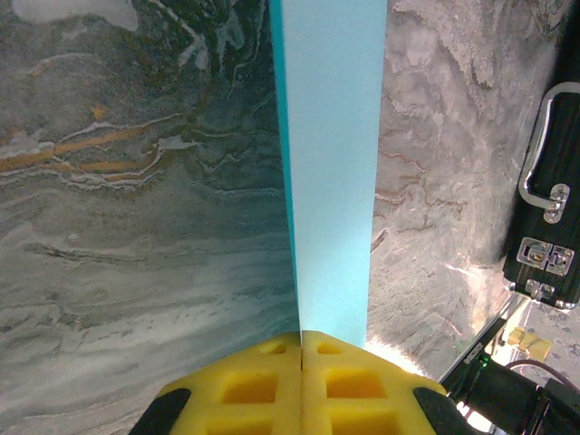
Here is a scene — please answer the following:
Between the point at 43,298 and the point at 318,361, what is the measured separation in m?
0.063

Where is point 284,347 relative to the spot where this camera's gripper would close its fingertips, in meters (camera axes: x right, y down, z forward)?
(-0.004, -0.006, -0.012)

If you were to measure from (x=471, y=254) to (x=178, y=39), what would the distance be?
28.4 centimetres

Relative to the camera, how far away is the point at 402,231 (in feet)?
0.635

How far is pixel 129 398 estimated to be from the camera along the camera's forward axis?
0.104m

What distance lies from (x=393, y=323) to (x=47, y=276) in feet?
0.643

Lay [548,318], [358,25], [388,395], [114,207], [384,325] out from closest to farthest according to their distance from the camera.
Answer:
1. [388,395]
2. [114,207]
3. [358,25]
4. [384,325]
5. [548,318]

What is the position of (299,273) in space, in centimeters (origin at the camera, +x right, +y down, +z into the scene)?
(0.2, 1.9, 12.0)

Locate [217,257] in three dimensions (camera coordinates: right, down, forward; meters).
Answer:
(-0.024, 0.012, 0.112)

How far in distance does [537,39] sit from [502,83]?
0.057m

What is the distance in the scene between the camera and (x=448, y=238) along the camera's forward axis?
0.246 meters

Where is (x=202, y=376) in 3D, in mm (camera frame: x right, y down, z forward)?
(-18, 31, 68)

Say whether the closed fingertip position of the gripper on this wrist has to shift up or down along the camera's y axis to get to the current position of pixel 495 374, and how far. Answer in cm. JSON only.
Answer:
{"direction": "down", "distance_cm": 13.5}

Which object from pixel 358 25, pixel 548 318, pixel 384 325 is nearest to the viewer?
pixel 358 25

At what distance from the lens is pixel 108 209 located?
3.31 inches

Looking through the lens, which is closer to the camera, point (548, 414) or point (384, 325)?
point (384, 325)

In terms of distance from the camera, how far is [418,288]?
0.236 metres

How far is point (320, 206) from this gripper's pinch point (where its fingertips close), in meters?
0.048

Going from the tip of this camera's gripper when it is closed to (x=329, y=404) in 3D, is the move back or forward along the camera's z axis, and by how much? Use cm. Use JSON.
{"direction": "back", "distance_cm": 3.4}

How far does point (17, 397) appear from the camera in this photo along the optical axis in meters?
0.083

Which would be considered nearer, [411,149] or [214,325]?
[214,325]

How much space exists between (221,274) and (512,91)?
0.244 m

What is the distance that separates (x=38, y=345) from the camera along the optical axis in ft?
0.271

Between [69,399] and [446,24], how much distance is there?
0.654 ft

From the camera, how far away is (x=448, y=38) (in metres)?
0.166

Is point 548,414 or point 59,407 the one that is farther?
point 548,414

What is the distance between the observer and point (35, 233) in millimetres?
75
